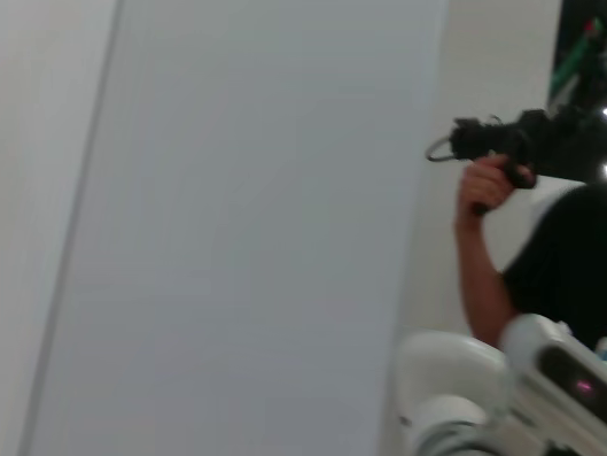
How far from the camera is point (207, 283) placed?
29.92 inches

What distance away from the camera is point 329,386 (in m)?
0.751

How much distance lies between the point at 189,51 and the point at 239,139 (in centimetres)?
11.6

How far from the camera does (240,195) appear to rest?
77.3 centimetres

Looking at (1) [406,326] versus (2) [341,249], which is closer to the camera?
(2) [341,249]

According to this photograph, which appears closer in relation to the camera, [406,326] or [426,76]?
[426,76]

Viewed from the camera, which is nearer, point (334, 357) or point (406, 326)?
point (334, 357)

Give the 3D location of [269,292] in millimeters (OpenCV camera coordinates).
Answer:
(-38, 70, 760)

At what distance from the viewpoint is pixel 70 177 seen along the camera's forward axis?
2.460ft

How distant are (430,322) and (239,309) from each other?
0.925m

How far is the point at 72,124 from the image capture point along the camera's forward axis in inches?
29.06

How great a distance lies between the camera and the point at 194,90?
0.788 meters

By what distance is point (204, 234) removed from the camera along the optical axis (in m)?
0.767

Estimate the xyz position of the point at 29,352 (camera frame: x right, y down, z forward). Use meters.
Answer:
(-0.286, 0.130, 0.730)

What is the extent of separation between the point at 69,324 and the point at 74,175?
161 mm

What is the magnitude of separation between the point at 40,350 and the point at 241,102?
345mm

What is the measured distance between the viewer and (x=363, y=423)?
0.748 m

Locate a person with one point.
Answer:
(589,221)
